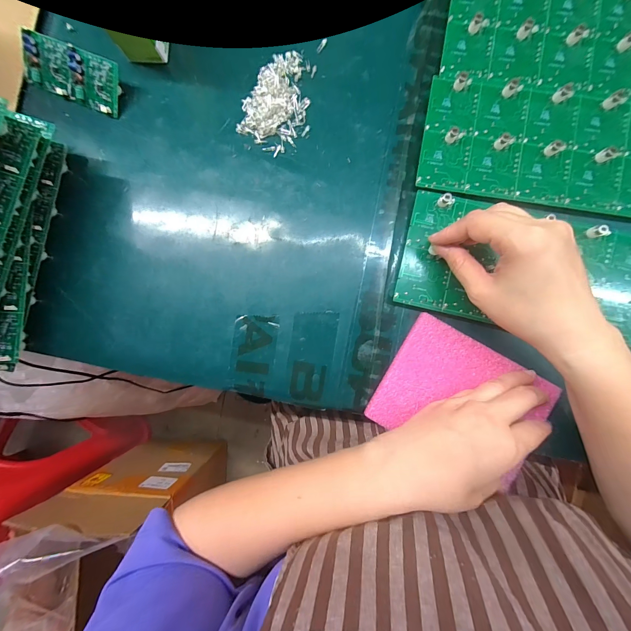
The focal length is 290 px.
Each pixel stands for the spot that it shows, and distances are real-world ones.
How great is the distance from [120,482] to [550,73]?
3.385ft

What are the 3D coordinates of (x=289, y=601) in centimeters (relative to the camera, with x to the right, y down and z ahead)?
(-1.5, 16.6, 16.7)

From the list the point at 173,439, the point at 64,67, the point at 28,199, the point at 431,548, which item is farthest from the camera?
the point at 173,439

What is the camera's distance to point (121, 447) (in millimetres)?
910

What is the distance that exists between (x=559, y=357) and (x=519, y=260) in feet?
0.237

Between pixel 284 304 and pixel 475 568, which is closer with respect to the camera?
pixel 475 568

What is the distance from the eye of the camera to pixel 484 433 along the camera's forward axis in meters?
0.204

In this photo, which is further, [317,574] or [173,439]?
[173,439]

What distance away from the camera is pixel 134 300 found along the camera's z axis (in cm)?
28.2

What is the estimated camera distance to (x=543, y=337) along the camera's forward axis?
0.196 meters

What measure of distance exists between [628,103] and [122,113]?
18.94 inches

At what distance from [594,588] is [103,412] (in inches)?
29.26

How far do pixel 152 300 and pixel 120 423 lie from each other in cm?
85.9

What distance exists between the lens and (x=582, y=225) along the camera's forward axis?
267 mm

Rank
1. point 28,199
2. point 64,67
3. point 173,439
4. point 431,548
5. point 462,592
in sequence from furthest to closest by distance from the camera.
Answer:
point 173,439
point 64,67
point 28,199
point 431,548
point 462,592

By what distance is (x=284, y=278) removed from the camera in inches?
11.06

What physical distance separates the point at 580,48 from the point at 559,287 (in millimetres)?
258

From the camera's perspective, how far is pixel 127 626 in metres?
0.173

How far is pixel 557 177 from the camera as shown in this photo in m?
0.266

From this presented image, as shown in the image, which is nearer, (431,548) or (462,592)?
(462,592)

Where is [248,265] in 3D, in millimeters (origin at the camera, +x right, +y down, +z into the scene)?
(-66, -49, 282)

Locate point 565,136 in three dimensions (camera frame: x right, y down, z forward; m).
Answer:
(0.232, -0.166, 0.266)

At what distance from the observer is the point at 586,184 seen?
265 millimetres
